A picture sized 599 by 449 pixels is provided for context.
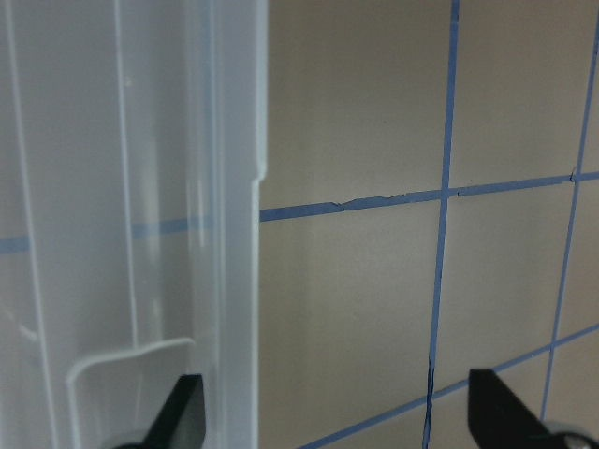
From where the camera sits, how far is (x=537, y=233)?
0.524m

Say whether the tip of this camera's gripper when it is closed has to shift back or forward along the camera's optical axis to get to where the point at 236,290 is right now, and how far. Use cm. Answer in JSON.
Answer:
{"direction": "forward", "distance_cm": 18.7}

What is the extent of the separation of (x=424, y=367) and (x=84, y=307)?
0.351 m

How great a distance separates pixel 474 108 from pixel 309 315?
10.19 inches

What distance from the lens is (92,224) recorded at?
0.938 ft

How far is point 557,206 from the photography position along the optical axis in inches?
20.93

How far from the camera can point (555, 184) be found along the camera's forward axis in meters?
0.521

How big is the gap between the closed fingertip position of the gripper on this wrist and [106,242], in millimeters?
200

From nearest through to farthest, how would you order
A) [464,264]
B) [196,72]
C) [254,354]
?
[196,72]
[254,354]
[464,264]

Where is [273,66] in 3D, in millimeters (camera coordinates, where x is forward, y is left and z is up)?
(321, 20, 118)

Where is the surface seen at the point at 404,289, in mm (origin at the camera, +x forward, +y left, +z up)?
(437, -105, -64)

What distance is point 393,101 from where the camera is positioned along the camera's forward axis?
0.380m

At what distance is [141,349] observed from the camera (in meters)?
0.320

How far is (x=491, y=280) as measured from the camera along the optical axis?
1.645 feet

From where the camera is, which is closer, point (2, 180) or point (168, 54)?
point (2, 180)

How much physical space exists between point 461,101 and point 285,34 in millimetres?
194

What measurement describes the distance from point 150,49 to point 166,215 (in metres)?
0.110

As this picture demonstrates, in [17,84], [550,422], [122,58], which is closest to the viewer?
[17,84]

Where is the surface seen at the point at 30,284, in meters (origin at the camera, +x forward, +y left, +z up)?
(0.276, 0.172, -0.038)

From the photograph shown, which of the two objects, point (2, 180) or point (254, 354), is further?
point (254, 354)

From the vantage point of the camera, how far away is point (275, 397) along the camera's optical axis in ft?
1.277

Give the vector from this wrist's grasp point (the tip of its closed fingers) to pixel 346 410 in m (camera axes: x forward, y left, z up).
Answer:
(0.275, -0.034, -0.127)

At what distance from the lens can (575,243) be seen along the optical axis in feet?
1.869

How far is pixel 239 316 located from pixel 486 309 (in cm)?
31.0

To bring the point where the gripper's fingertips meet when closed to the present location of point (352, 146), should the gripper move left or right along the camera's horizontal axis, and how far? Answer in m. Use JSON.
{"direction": "right", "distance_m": 0.032}

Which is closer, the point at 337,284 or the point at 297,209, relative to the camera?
the point at 297,209
